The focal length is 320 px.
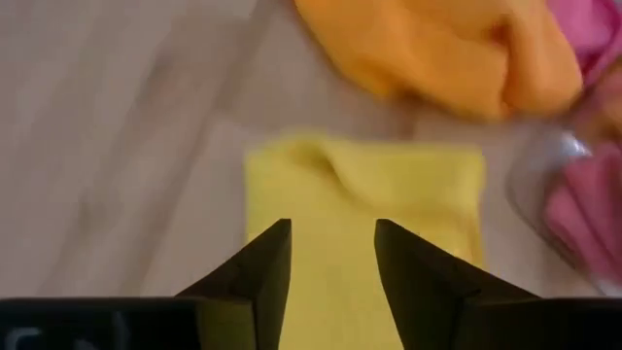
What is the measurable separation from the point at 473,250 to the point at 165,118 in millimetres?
215

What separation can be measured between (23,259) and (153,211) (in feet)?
0.216

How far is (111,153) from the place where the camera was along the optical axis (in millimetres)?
185

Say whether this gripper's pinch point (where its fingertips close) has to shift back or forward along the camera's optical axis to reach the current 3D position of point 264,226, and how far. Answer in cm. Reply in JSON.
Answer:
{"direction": "forward", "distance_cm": 8.2}

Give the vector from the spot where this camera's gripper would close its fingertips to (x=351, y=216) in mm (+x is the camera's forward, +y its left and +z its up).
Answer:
(90, -16, -6)

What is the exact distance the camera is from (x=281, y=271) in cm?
7.9

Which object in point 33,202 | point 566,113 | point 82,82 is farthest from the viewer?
point 566,113

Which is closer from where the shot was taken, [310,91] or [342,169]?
[342,169]

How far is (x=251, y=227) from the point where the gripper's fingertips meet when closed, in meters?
0.093

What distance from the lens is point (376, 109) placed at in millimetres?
228

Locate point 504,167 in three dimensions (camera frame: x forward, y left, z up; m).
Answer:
(0.237, -0.149, 0.007)

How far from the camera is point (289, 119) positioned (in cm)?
21.3

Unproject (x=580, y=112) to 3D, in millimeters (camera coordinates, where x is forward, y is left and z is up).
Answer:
(262, -229, 54)

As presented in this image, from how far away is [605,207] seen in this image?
0.202m

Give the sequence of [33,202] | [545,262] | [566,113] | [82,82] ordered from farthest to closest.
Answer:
[566,113], [545,262], [82,82], [33,202]

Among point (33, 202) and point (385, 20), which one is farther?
point (385, 20)

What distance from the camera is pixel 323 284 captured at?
0.189 metres

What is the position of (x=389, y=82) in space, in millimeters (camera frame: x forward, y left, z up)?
(217, -56, 66)

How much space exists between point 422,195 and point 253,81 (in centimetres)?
13.4

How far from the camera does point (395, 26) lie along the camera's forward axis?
0.201 metres

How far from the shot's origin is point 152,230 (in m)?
0.178

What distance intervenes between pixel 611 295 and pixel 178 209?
30.1cm

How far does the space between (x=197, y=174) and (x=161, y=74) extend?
2.84 inches

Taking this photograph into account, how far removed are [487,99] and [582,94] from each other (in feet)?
0.408

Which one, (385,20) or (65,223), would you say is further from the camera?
(385,20)

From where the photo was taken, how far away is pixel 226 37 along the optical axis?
0.722 feet

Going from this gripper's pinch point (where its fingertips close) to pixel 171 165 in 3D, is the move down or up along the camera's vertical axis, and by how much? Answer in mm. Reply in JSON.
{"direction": "up", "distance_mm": 25}
